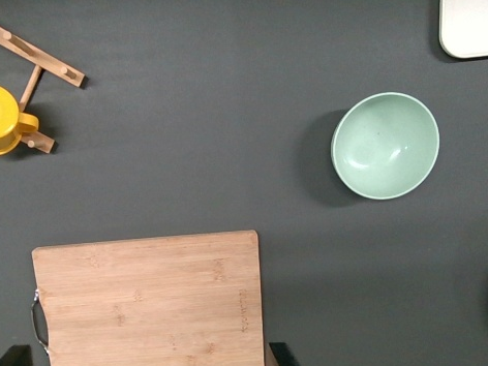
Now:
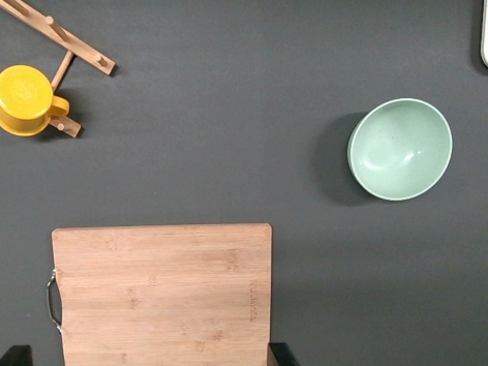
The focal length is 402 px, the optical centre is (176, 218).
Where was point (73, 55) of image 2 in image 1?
[42, 69]
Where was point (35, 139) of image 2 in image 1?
[9, 157]
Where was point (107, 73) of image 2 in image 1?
[77, 86]
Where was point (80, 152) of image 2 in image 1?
[55, 168]
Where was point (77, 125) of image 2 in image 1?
[50, 141]
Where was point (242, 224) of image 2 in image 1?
[227, 233]
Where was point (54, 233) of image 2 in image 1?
[34, 252]
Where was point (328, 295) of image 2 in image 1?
[321, 300]
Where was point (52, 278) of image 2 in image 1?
[35, 299]
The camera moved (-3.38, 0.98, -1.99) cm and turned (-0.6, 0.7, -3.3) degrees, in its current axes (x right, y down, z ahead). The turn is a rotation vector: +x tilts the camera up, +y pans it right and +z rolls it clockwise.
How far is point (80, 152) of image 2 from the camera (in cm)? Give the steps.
Match in image 1: (55, 168)
Lens distortion: small
With the camera's turn undone = (55, 168) rotated by (0.6, -0.7, 3.3) degrees = (53, 156)
Disparity in x = 53 - 80 = -27 px
Pixels from centre = 53 - 176 = -123 px
Depth = (focal length * move right - pixels from centre * move ahead) / disparity = (402 * (-3.38) - (-123) * (-1.99)) / (-27) = (-1358.76 - 244.77) / (-27) = -1603.53 / (-27) = 59.4 cm
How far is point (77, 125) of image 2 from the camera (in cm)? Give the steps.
Match in image 1: (50, 141)
Lens distortion: small
With the camera's turn undone = (50, 141) rotated by (0.6, -0.7, 3.3) degrees = (49, 129)
Disparity in x = 49 - 77 = -28 px
Pixels from centre = 49 - 176 = -127 px
Depth = (focal length * move right - pixels from centre * move ahead) / disparity = (402 * (-3.38) - (-127) * (-1.99)) / (-28) = (-1358.76 - 252.73) / (-28) = -1611.49 / (-28) = 57.6 cm
